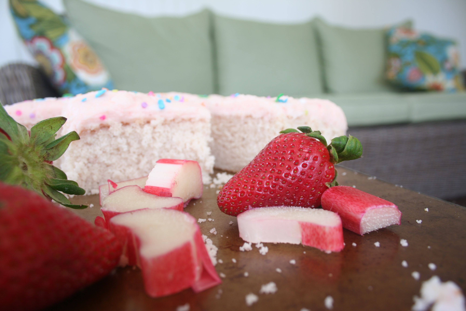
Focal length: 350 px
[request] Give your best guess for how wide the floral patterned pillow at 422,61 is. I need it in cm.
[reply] 42.2 centimeters
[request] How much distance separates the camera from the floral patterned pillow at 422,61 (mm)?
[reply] 1834 millimeters
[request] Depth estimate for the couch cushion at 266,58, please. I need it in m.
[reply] 1.731 meters
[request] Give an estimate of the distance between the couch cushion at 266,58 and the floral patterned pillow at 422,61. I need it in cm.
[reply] 83.8 centimeters
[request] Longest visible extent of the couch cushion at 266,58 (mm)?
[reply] 524 millimeters
